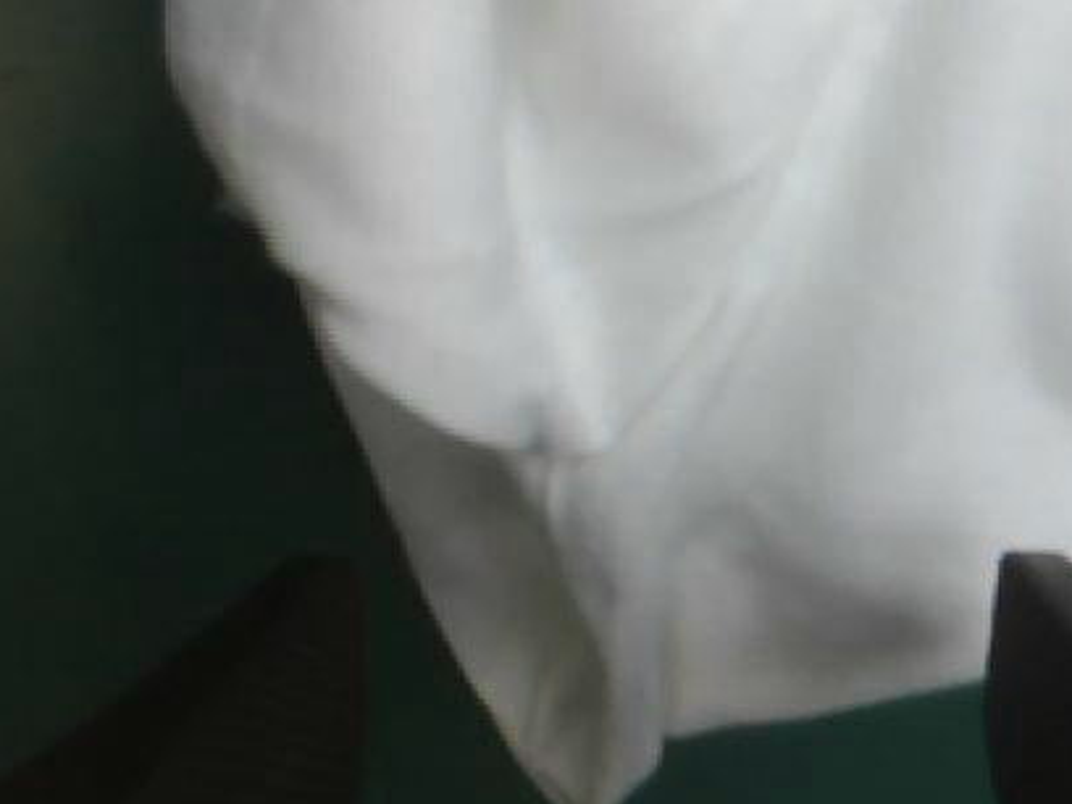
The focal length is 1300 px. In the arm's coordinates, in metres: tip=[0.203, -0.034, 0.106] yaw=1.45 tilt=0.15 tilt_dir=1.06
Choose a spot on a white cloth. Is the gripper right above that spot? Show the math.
White cloth: pixel (818, 172)
Where the gripper would land: (671, 561)
Gap right in the picture ~ 0.015 m
Gap up in the picture ~ 0.039 m
Picture right, in the arm's axes = (cos(yaw), sin(yaw)) = (cos(1.45), sin(1.45)) = (0.121, 0.993)
Picture up, in the arm's axes = (-sin(yaw), cos(yaw)) = (-0.993, 0.121)
Move = gap right * picture right + gap up * picture up = 0.015 * (0.121, 0.993) + 0.039 * (-0.993, 0.121) = (-0.037, 0.020) m
Target = tip + move = (0.203, -0.034) + (-0.037, 0.020) = (0.166, -0.014) m
Distance to move = sqrt((-0.037)**2 + 0.020**2) = 0.042 m
Lined up (within 0.02 m)? 0.042 >= 0.02, so no
